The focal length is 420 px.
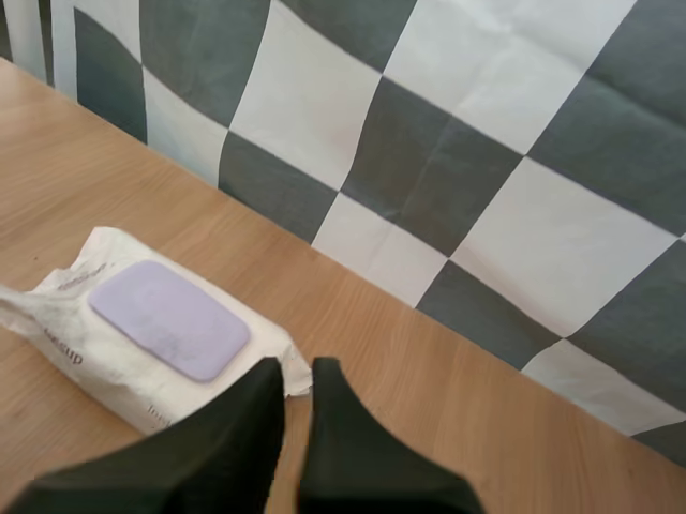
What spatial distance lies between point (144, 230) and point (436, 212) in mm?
327

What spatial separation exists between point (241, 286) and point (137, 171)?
0.708 feet

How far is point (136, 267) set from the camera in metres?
0.331

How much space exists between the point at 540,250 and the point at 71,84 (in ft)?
2.241

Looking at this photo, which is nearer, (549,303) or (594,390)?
(549,303)

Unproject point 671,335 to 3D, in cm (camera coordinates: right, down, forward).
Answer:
(33.1, 7.6, 41.7)

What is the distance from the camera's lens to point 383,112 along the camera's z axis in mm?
429

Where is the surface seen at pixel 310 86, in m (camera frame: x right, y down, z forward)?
(-0.039, -0.193, 0.455)

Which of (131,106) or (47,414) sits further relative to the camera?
(131,106)

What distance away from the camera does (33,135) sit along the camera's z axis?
49.9cm

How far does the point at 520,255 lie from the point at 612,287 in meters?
0.094

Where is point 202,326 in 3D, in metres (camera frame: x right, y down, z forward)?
(-0.110, 0.050, 0.318)

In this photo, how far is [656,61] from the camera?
0.319 metres

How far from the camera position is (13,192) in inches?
16.99

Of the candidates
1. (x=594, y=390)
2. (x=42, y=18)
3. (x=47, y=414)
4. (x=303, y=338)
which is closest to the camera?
(x=47, y=414)

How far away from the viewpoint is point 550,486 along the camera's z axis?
42.6cm

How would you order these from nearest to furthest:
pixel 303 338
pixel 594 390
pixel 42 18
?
pixel 303 338 → pixel 594 390 → pixel 42 18

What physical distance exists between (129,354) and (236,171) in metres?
0.315

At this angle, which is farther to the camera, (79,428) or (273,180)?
(273,180)

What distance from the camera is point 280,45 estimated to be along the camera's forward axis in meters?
0.449

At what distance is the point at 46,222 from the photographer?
42.0 centimetres

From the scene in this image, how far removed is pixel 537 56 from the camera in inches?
13.80

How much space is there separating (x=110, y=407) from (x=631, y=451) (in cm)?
57.5
